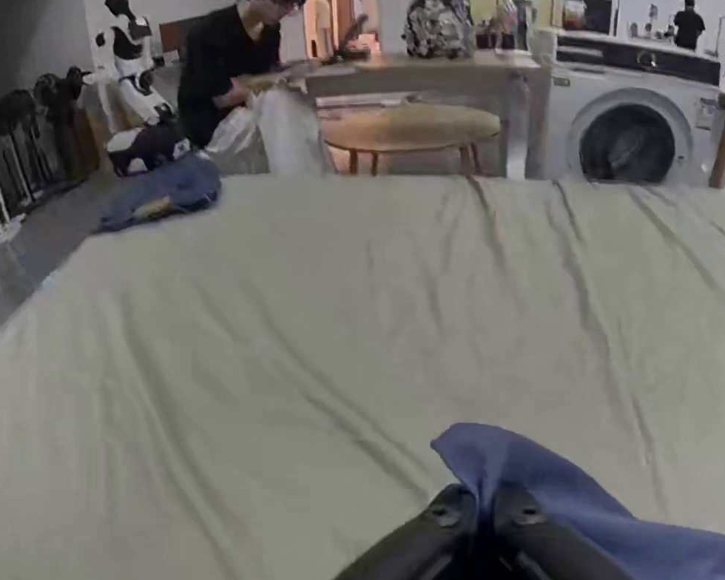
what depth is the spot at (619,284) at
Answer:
From the viewpoint of this photo, the spot at (619,284) is 47.4 cm away.
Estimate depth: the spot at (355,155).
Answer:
The distance between the lens and the spot at (355,155) is 157.0 cm.
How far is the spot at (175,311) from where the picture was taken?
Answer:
From the lens, the spot at (175,311) is about 54.8 cm away.
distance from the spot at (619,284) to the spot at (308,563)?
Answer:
The distance from the spot at (619,284) to the spot at (308,563) is 47.9 cm.
